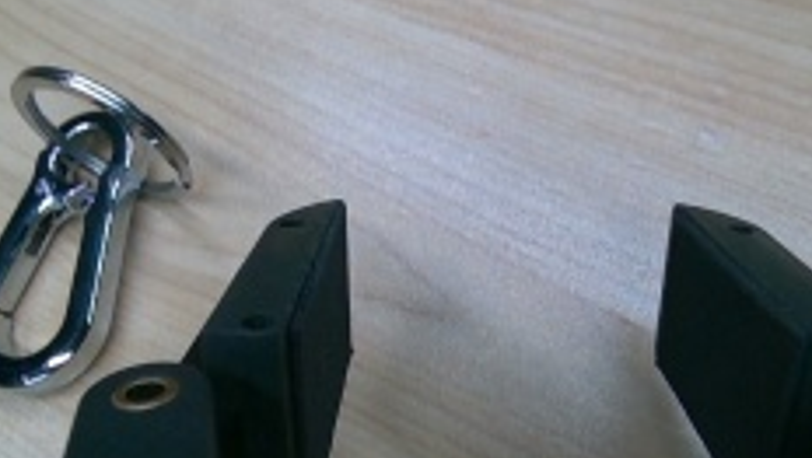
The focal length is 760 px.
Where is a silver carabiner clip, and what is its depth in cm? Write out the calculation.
Position in the image: (92, 176)
Edges: (49, 385), (110, 91)
Size in pixels = √((110 − 49)² + (385 − 91)²) = 300 px
Real size ≈ 4.9 cm
Depth = focal length × real size / size in pixels = 760 × 4.9 / 300 = 12.4 cm
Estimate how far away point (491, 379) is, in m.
0.114
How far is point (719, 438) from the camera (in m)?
0.083
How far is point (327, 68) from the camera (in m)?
0.141
